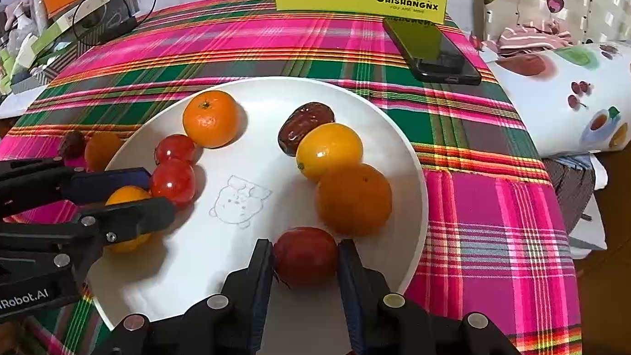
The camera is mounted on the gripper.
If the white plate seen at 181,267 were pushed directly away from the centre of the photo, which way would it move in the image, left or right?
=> left
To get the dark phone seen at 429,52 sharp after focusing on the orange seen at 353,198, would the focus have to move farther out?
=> yes
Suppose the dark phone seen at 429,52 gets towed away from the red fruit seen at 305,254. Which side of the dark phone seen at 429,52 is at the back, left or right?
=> left
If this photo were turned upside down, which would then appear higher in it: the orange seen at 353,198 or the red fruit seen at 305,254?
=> the red fruit
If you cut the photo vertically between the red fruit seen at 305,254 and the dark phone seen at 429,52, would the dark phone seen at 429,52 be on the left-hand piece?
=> no
